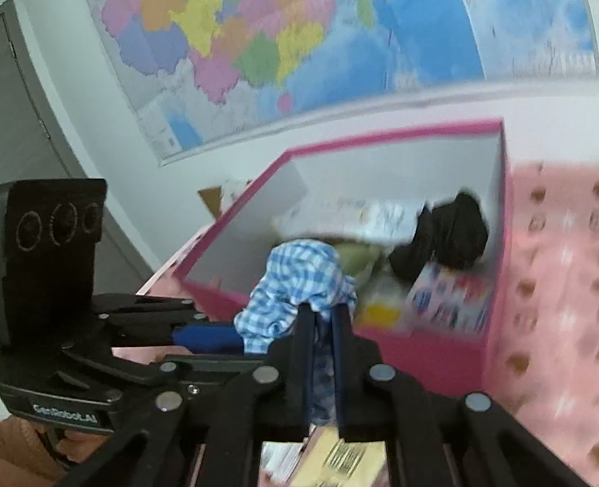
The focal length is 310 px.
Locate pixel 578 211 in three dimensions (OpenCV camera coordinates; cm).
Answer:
(30.3, -3.2, 23.7)

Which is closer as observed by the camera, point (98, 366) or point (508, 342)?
point (98, 366)

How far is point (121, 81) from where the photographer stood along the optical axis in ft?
2.068

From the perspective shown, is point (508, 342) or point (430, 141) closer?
point (508, 342)

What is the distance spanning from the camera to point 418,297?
0.234m

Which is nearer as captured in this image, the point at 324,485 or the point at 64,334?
the point at 64,334

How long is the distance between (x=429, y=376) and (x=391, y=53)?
1.031 ft

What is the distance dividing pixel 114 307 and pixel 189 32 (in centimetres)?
47.2

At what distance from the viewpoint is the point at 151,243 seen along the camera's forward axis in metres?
1.382

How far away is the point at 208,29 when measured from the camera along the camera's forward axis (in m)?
0.389

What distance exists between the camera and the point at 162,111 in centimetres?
61.4

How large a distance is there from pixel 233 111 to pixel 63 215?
1.382ft

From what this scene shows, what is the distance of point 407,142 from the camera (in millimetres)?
321

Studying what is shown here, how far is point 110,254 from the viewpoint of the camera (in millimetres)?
1329

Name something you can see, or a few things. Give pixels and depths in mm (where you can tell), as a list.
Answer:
- scrunchie [294, 287]: 121 mm
- map [284, 19]: 319 mm
- pink box [499, 303]

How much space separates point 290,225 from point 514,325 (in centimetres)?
25.8

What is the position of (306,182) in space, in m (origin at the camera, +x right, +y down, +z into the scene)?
(0.010, -0.090, 0.455)

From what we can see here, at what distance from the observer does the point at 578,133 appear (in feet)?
0.687
